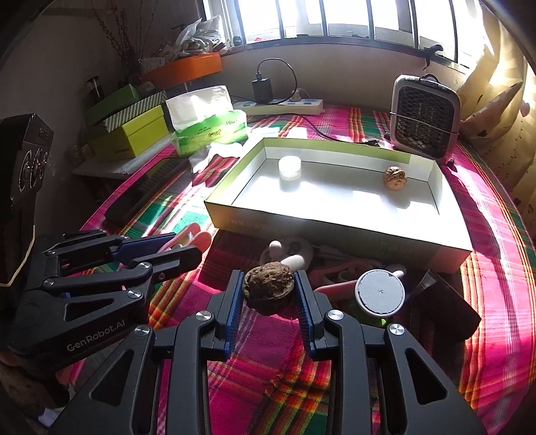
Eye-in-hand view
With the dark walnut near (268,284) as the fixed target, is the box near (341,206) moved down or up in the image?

down

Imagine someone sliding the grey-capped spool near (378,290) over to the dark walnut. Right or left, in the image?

left

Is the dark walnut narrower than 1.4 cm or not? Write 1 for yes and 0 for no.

0

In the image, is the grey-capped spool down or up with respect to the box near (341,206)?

down

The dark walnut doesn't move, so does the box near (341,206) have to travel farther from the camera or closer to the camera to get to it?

closer

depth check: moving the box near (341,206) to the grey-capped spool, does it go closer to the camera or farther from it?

closer

